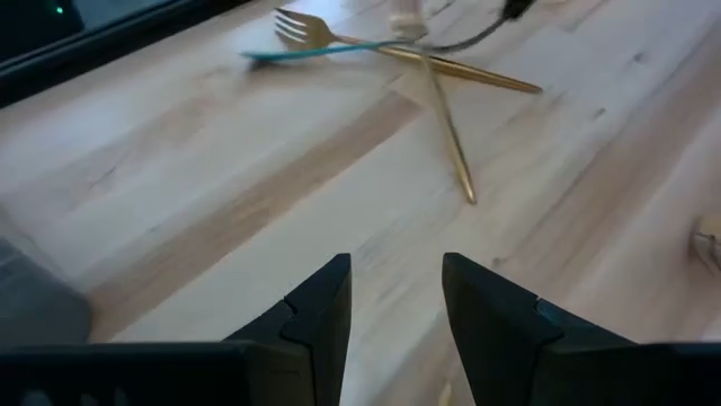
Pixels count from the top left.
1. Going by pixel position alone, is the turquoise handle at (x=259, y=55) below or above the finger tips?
above
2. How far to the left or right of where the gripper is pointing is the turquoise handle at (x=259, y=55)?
left 0.10 metres
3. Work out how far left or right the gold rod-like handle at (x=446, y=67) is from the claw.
right 0.05 metres
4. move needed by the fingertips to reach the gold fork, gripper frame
left 0.06 metres, up 0.09 metres and forward 0.22 metres
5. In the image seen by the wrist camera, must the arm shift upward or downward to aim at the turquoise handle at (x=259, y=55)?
up
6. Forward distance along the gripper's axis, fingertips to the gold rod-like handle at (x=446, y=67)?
0.19 metres
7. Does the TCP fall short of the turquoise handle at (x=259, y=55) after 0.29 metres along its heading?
nope
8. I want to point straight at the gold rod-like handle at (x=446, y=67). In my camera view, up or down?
up
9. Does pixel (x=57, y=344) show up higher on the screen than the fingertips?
nope
